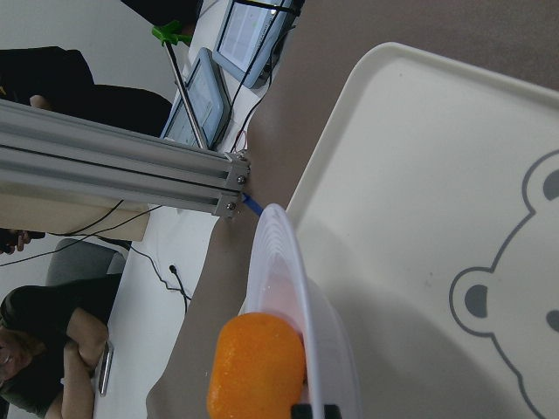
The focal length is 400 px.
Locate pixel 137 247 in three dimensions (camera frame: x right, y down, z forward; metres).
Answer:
(-0.375, 0.104, 1.062)

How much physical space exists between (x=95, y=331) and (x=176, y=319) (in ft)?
2.137

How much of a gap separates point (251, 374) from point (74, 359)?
1.334 metres

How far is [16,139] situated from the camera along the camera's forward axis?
30.5 cm

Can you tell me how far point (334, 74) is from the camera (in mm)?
347

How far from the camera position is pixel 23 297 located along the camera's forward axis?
1.209m

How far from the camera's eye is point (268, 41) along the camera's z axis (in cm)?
54.2

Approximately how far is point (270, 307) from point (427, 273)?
0.095 meters

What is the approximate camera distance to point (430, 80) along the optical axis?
0.260m

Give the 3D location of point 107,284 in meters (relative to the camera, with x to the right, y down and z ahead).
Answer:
(-0.578, 0.256, 1.354)

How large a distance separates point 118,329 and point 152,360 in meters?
0.355

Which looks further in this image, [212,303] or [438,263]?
[212,303]

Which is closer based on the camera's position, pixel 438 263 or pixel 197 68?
pixel 438 263

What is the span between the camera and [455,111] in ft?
0.791

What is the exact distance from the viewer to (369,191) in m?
0.289

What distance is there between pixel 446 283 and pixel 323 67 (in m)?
0.223

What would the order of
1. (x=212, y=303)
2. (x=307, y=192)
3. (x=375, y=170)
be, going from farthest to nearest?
(x=212, y=303)
(x=307, y=192)
(x=375, y=170)

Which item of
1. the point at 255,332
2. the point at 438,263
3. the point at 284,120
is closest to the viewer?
the point at 255,332

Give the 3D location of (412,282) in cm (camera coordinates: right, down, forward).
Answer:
(8.2, 4.6, 24.7)

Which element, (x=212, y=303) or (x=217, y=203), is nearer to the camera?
(x=217, y=203)

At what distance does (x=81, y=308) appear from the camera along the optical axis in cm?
126.8

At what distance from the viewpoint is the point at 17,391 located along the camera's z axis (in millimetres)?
1236

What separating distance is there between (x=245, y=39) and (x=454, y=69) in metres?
0.422
